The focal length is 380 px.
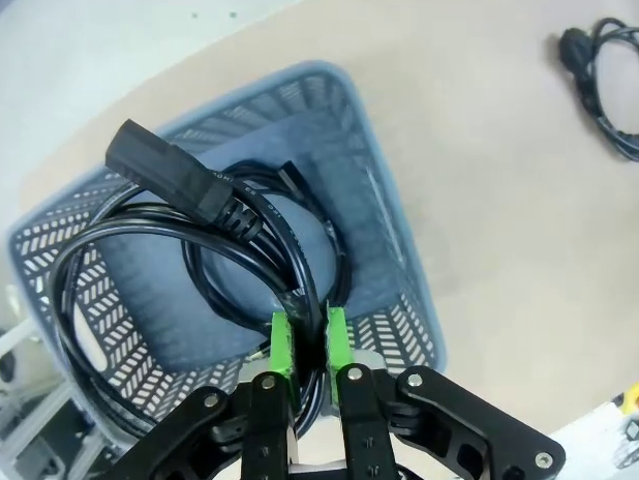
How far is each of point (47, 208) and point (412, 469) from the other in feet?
1.66

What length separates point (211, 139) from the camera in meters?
0.29

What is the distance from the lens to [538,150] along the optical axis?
1.049ft

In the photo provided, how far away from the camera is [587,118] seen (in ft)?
1.00

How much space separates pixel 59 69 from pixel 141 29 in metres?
0.12

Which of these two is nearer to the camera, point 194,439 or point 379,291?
point 194,439

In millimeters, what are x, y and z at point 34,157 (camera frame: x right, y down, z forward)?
(-339, -99, 348)

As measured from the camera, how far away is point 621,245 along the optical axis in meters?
0.34

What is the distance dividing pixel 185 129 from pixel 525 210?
0.31 metres

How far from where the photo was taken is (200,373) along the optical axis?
0.37 metres

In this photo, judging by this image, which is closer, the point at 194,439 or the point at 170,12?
the point at 194,439

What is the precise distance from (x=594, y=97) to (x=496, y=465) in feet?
1.20

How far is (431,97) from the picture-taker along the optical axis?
0.32 meters

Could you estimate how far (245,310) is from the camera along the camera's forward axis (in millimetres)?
370

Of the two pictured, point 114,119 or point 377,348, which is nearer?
point 377,348

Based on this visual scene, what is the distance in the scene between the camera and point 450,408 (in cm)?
8.9

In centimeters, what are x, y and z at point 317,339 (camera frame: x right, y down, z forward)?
(-0.1, 4.0, 14.7)
